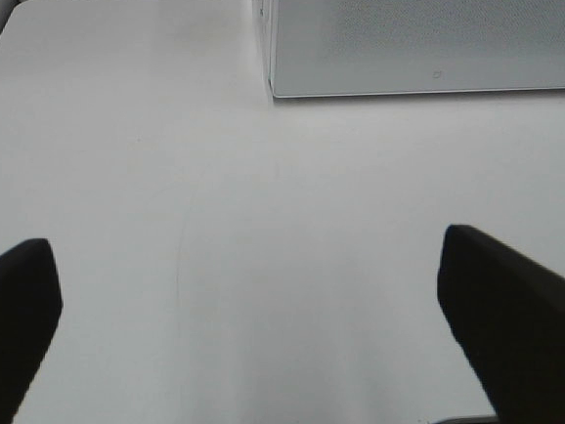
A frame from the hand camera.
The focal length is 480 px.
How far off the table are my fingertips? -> 0.247 m
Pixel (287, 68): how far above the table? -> 0.055 m
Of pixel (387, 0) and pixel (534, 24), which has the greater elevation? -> Pixel (387, 0)
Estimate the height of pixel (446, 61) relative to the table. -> 0.055 m
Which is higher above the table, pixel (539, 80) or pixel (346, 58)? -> Pixel (346, 58)
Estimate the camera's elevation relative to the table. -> 0.358 m
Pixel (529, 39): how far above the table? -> 0.077 m
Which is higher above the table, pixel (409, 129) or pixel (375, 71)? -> Pixel (375, 71)
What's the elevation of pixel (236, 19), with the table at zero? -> 0.000 m
